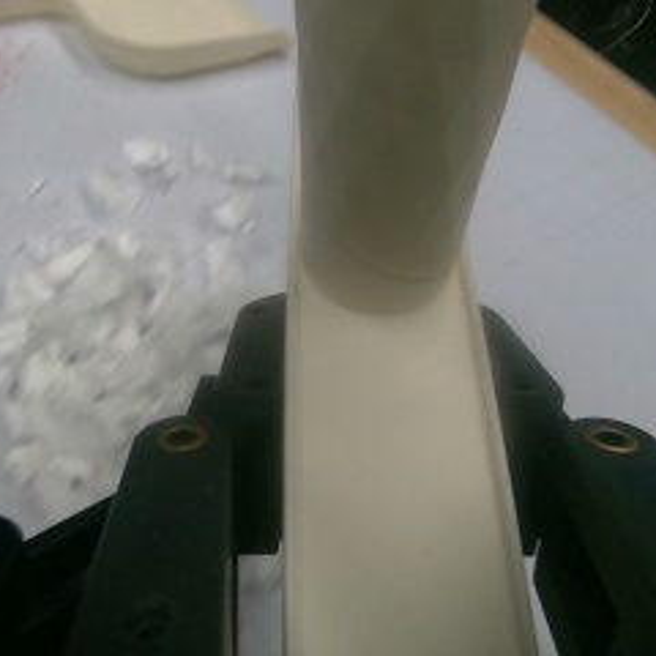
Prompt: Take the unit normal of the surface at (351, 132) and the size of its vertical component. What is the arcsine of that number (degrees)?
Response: 4

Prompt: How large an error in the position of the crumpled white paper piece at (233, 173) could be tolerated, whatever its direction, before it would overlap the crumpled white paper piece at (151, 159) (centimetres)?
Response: 2.1

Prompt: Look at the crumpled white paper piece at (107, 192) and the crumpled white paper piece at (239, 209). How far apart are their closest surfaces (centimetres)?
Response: 2.9

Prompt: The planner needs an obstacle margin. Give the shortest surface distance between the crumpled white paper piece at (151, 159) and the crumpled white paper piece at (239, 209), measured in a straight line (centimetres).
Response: 2.3

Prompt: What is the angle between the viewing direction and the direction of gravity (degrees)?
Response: 37

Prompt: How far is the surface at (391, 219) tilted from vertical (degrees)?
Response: 2

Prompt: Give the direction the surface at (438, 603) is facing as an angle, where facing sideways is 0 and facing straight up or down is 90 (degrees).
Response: 80

